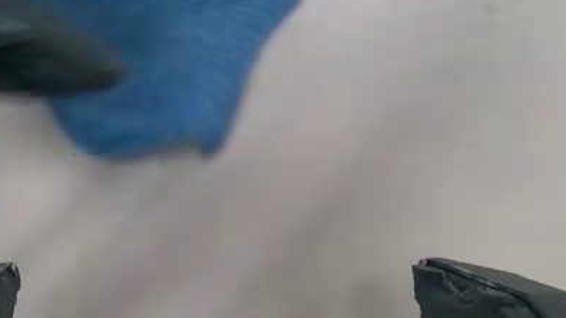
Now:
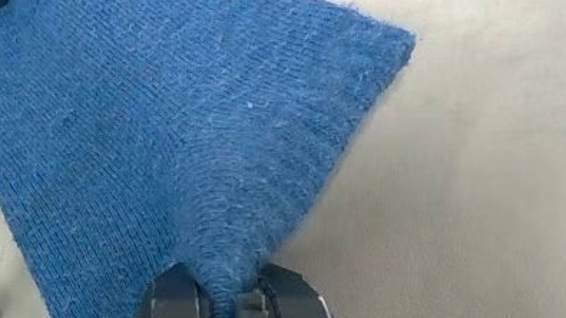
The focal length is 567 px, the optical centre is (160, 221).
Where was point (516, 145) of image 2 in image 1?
[335, 130]
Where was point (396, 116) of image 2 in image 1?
[268, 96]
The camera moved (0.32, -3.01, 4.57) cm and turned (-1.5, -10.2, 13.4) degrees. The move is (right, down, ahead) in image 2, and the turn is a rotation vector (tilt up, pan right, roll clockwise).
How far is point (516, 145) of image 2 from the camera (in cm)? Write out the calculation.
Match in image 1: (335, 130)
Lens distortion: small
Without the rotation = (335, 130) rotated by (1.5, 10.2, -13.4) degrees = (423, 54)
Parallax in x = 423 - 516 = -93 px
Pixels from centre = 423 - 160 = 263 px
Depth = (focal length × move right - pixels from centre × move ahead) / parallax = (567 × 0.32 - 263 × 4.57) / (-93) = (181.44 - 1201.91) / (-93) = -1020.47 / (-93) = 11.0 cm
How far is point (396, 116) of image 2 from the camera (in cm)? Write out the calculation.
Match in image 1: (268, 96)
Lens distortion: small
Without the rotation = (268, 96) rotated by (1.5, 10.2, -13.4) degrees = (341, 39)
Parallax in y = 39 - 116 = -77 px
Pixels from centre = 39 - 221 = -182 px
Depth = (focal length × move down - pixels from centre × move ahead) / parallax = (567 × (-3.01) - (-182) × 4.57) / (-77) = (-1706.67 - (-831.74)) / (-77) = -874.93 / (-77) = 11.4 cm
